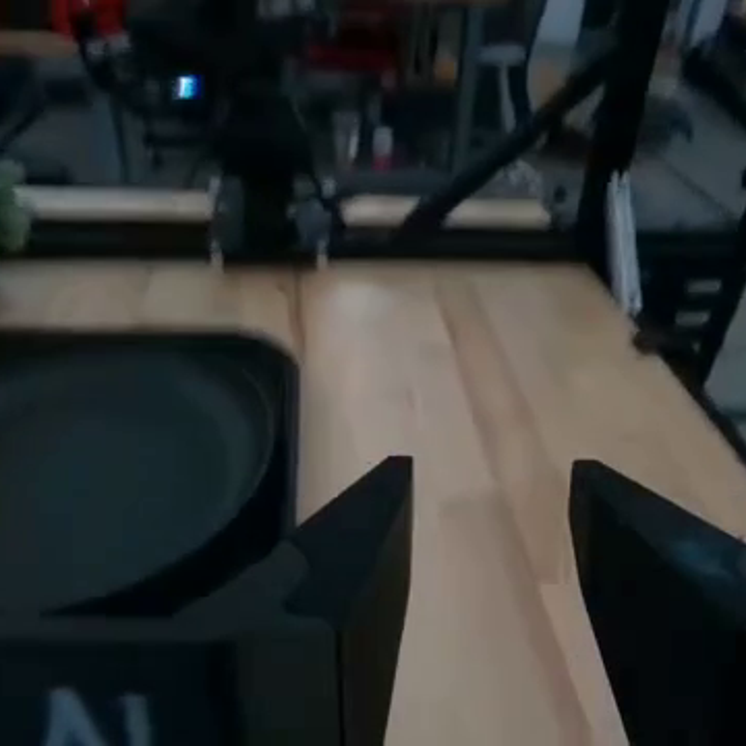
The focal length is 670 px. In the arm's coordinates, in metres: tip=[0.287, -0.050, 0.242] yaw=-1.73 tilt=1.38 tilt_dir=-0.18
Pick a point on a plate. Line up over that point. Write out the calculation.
Plate: pixel (23, 488)
Spot straight below the gripper: below the image
Gap right in the image ≈ -0.252 m
Gap up in the image ≈ 0.232 m
Image right, in the arm's axes = (cos(yaw), sin(yaw)) = (cos(-1.73), sin(-1.73)) = (-0.159, -0.987)
Image up, in the arm's axes = (-sin(yaw), cos(yaw)) = (0.987, -0.159)
Move = gap right × image right + gap up × image up = -0.252 × (-0.159, -0.987) + 0.232 × (0.987, -0.159) = (0.269, 0.212) m
New position = tip + move = (0.287, -0.050) + (0.269, 0.212) = (0.556, 0.162) m
Length of the move = √(0.269² + 0.212²) = 0.342 m
Lined up to begin with (within 0.02 m)? 0.342 ≥ 0.02, so no
